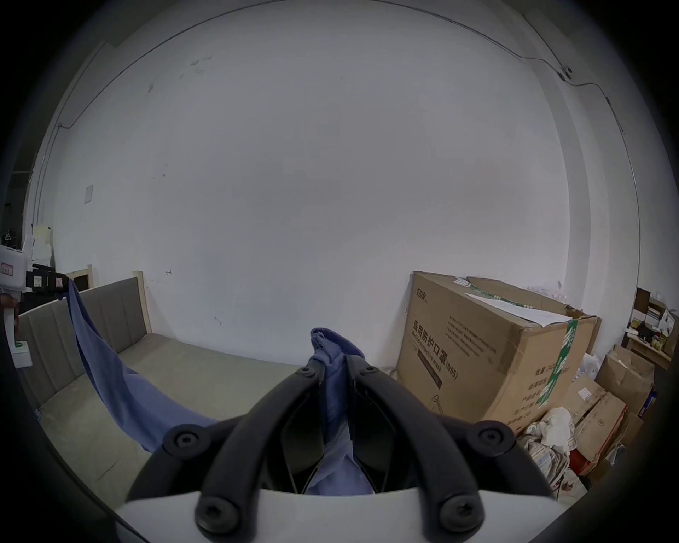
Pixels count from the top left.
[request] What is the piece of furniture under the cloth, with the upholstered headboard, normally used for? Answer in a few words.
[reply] sleeping or resting
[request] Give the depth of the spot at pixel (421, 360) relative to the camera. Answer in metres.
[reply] 0.624 metres
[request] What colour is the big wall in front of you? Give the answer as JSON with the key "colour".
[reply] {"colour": "white"}
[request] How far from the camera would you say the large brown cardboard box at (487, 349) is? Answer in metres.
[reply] 0.325 metres
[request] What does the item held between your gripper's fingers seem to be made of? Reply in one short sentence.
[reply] It seems to be made of soft fabric.
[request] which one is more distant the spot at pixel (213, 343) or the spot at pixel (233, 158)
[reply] the spot at pixel (213, 343)
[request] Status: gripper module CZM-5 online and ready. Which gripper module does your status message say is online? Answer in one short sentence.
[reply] The gripper module online is CZM-5.
